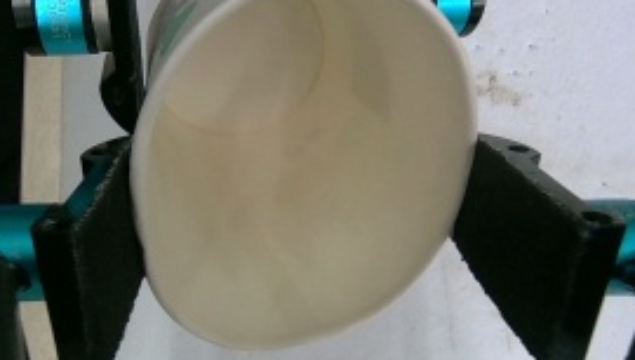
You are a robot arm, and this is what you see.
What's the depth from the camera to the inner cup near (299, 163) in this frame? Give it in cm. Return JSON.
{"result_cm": 13.4}
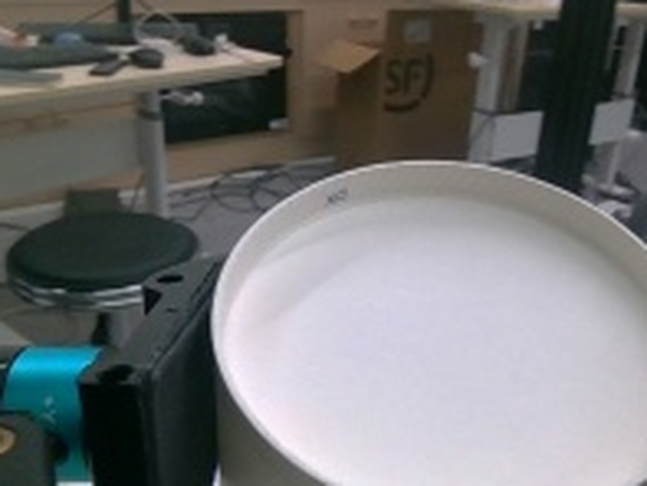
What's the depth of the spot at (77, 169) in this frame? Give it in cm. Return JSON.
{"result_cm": 194.2}
